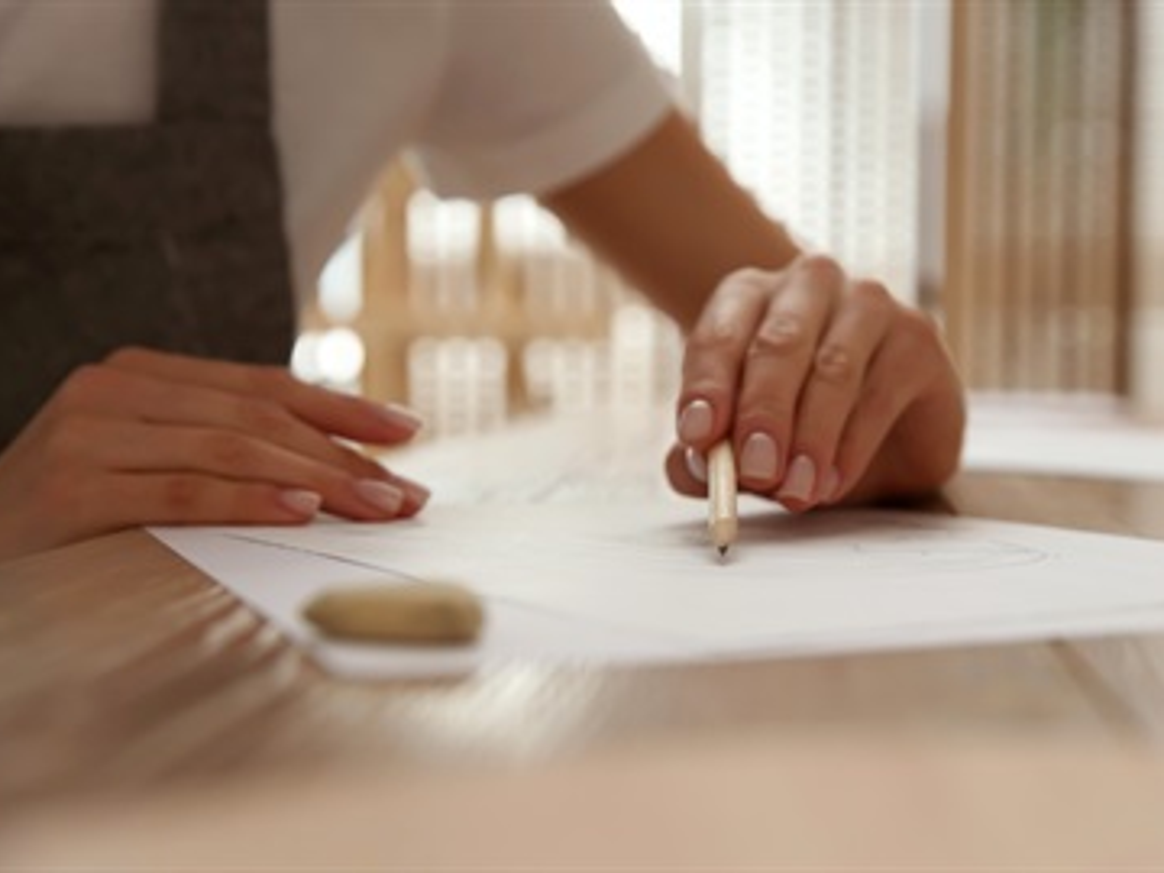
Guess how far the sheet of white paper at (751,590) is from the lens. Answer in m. Looks like 0.746 m.
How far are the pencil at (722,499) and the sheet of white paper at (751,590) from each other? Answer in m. roughly 0.110 m
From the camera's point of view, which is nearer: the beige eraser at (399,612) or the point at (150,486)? Closer: the beige eraser at (399,612)
